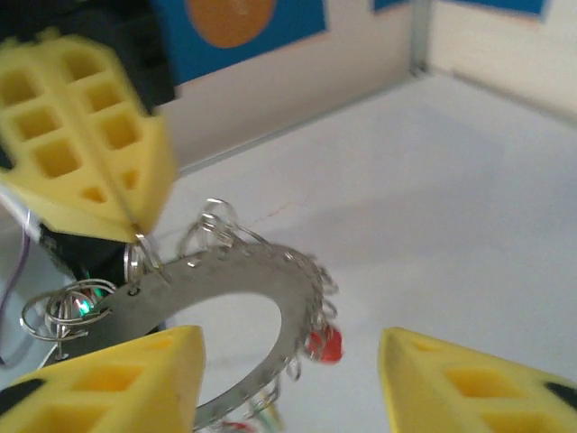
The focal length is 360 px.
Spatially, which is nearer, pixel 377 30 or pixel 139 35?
pixel 139 35

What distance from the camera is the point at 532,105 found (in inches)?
26.30

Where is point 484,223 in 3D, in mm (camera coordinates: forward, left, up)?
(471, -265, -9)

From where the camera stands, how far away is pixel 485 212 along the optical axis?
19.03 inches

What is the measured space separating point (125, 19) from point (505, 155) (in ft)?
1.93

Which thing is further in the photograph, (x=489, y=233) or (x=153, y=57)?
(x=489, y=233)

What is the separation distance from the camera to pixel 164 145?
0.12 m

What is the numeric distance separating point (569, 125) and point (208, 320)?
0.65 m

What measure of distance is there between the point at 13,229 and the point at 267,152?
19.29 inches

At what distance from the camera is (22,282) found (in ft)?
1.78

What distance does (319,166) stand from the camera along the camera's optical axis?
62.3cm

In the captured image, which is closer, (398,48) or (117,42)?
(117,42)

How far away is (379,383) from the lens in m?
0.35

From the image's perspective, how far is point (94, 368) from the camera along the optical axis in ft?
0.23

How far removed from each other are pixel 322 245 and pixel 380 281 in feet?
0.32

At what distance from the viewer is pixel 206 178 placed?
66.0cm

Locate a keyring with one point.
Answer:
[234,269]

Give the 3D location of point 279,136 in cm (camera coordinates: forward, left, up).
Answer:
(72.0, 1.4, 16.2)
